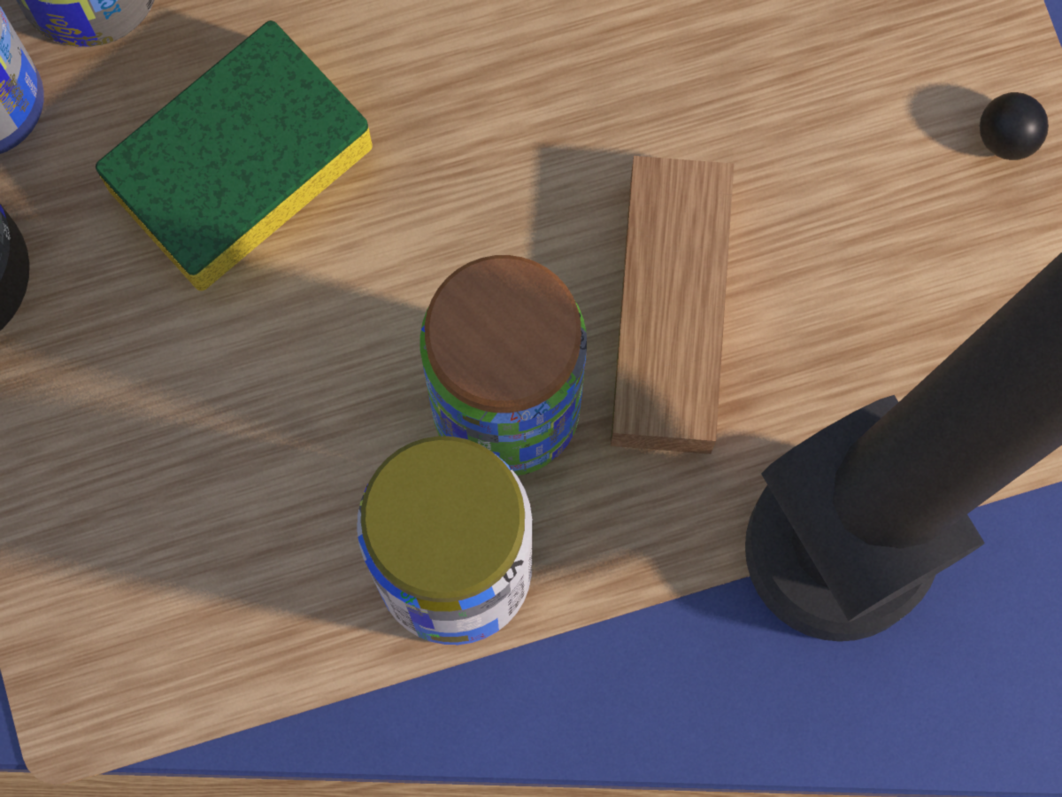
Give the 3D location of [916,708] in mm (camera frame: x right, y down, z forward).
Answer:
(166, 134, 977)

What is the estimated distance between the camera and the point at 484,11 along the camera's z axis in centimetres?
104.4

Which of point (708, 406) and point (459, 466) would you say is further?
point (708, 406)

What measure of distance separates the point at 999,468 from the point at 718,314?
24.5cm

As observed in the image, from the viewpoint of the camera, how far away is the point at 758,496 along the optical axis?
3.263 feet

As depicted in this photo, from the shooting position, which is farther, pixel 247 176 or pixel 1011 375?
pixel 247 176

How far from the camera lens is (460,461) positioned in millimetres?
857

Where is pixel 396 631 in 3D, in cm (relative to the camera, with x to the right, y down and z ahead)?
(-5.8, 10.1, 98.1)

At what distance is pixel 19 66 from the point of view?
0.985 meters

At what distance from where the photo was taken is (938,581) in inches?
38.93

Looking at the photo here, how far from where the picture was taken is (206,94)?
100.0 cm

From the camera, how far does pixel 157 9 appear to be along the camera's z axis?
104.4cm

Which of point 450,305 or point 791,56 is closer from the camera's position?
point 450,305

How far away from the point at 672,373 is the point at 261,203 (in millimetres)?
194

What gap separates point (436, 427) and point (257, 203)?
12.5cm

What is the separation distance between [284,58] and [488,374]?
21.9cm

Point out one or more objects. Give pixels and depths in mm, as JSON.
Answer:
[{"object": "ball", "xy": [1013, 126], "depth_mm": 1001}, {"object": "sponge", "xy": [235, 155], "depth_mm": 994}]

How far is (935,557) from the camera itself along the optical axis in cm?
85.2
